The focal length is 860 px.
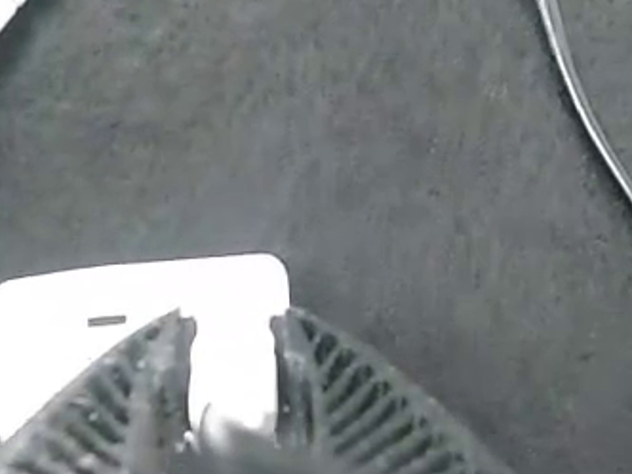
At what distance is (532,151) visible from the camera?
0.18 metres

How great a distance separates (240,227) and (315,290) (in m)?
0.02

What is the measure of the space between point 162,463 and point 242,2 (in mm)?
105

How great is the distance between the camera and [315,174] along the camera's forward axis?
0.561 ft

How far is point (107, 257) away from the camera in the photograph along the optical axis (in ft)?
0.52

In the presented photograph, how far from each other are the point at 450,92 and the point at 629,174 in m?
0.04

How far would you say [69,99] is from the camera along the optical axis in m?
0.16

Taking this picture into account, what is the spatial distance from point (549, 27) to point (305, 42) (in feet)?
0.18

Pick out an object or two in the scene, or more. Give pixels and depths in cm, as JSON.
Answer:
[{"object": "white socket block", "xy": [86, 320], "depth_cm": 14.3}]

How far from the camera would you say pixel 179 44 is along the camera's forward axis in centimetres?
17.0

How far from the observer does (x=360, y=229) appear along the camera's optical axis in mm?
171

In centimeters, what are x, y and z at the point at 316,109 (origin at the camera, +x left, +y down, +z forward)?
(0.0, -2.6, 17.3)

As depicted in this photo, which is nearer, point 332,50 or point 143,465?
point 143,465

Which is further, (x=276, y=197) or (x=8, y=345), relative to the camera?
(x=276, y=197)

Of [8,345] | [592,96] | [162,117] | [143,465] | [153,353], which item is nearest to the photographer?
[143,465]

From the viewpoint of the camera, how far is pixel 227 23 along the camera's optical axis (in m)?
0.17

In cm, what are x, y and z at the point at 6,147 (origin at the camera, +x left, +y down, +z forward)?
(5.7, -1.7, 15.9)

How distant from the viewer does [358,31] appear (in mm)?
178
